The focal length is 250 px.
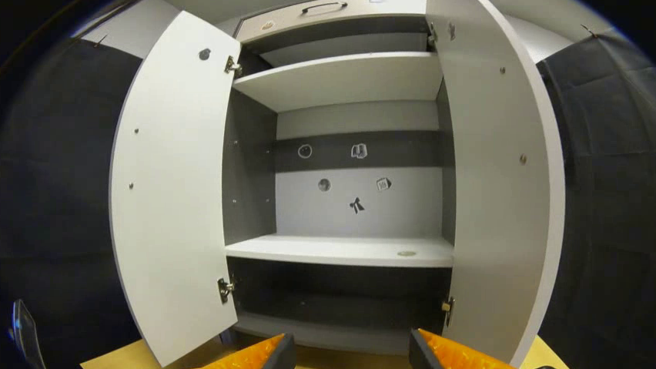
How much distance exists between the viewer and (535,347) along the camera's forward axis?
1.165 feet

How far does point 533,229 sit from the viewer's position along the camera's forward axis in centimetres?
13.9

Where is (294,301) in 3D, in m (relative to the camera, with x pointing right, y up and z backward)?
(-0.105, -0.381, -0.638)

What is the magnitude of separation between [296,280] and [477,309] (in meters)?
0.620

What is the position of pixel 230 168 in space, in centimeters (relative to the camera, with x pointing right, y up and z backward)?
(-22.7, 5.0, -54.8)

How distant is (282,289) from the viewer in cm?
72.6

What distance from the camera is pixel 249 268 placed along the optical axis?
1.954ft

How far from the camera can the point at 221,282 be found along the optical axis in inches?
18.63

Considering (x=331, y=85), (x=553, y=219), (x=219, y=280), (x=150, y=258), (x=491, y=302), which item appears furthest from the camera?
(x=331, y=85)

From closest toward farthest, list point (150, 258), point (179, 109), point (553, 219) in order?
point (553, 219) < point (150, 258) < point (179, 109)

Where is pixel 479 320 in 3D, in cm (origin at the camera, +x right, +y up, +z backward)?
(18.2, -17.7, -21.1)

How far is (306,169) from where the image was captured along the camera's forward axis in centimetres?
72.3

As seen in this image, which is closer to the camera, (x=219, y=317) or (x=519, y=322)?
(x=519, y=322)

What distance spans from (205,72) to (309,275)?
2.309 feet

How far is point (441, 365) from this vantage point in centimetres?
7.5

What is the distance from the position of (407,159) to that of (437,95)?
0.230 metres

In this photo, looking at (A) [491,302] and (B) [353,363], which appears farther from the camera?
(B) [353,363]

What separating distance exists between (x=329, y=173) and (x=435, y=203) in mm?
309

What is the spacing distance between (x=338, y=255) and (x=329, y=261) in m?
0.023

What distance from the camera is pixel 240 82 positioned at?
0.537 meters

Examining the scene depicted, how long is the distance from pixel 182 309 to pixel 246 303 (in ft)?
0.770

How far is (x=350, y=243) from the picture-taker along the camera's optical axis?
1.781 ft

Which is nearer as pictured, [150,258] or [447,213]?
[150,258]
